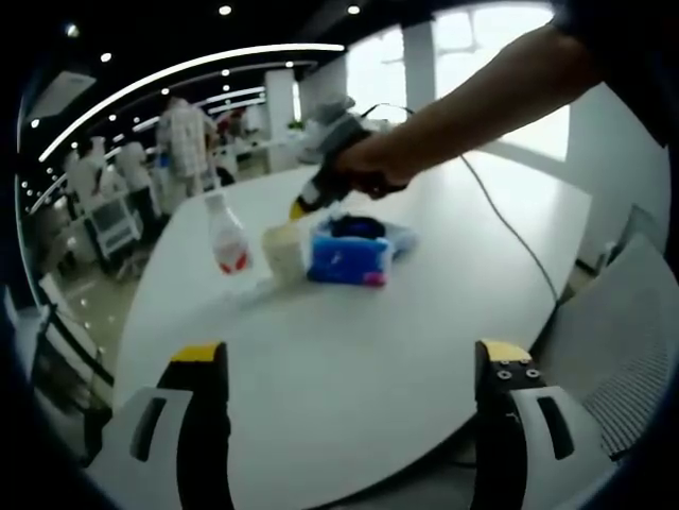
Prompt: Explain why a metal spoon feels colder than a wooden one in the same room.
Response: Metal conducts heat away from your hand faster than wood does, so it feels colder even though both are at the same temperature.

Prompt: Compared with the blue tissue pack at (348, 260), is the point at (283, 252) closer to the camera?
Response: Yes

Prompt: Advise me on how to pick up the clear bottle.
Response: Grip it gently around the middle and keep it upright, since squeezing too hard could crush it or make it slip.

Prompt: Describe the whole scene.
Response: A wide-angle view looks across a white table in a bright office-like room, with two gripper jaws in the foreground. A person's arm reaches in from the right, holding a dark device with a yellow tip over a few items on the table. People and long curved ceiling lights are visible in the blurry background.

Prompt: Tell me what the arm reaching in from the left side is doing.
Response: The arm actually reaches in from the right, and its hand is holding a dark device with a yellow tip over the table.

